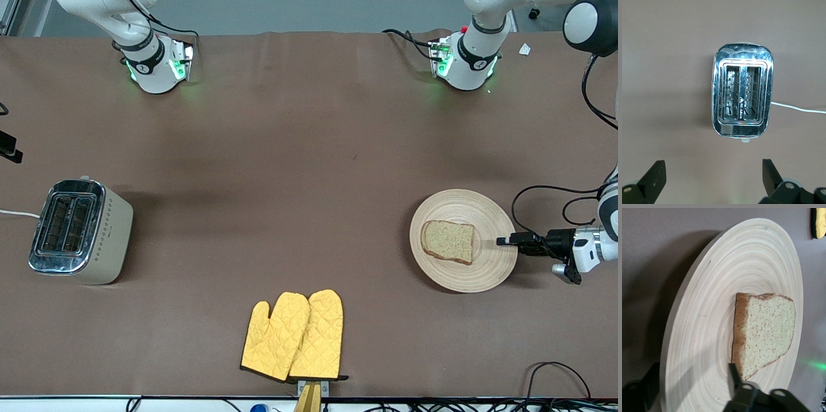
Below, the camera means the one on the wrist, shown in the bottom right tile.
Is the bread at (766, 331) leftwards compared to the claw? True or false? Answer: False.
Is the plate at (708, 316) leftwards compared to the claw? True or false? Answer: False.
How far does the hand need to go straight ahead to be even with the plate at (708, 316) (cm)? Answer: ~1.3 cm.
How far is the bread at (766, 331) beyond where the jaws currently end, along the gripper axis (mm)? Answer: ~81 mm.
